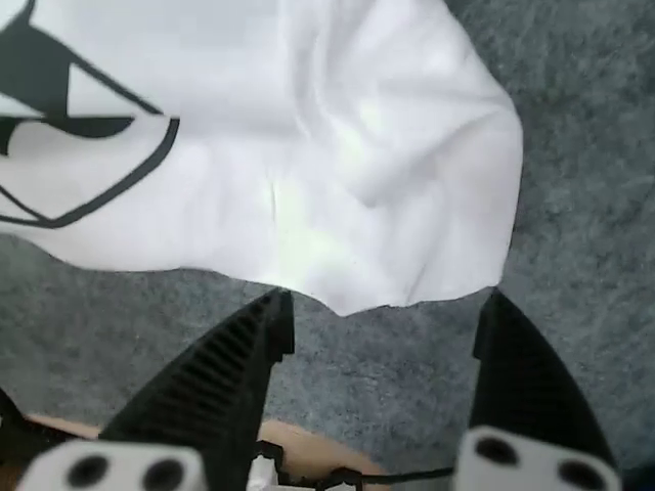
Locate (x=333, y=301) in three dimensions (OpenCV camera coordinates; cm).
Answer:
(0.5, 2.5, 18.9)

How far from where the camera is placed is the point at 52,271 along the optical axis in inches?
8.34

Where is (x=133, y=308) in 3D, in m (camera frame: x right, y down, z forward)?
(-0.088, 0.033, 0.219)

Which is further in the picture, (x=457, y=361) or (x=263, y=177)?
(x=457, y=361)

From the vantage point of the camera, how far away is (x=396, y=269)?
0.615 feet

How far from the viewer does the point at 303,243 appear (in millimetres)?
182

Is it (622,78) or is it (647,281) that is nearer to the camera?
(622,78)

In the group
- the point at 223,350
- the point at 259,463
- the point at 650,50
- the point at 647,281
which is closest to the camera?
the point at 223,350

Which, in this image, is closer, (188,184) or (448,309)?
(188,184)

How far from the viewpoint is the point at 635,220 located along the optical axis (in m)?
0.182

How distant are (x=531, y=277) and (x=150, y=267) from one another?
157 mm

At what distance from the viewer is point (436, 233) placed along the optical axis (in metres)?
0.182

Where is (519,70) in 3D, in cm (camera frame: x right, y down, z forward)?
(6.7, -5.7, 15.7)

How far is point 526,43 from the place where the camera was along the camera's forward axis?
0.153m

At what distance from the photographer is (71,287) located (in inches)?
8.51

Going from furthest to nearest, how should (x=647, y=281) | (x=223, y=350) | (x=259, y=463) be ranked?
1. (x=259, y=463)
2. (x=647, y=281)
3. (x=223, y=350)

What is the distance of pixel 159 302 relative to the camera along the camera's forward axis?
0.216m

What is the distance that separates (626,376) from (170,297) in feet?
0.731

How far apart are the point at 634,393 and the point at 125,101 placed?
0.262 meters

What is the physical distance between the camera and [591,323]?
21.1 centimetres

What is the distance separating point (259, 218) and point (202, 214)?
21mm
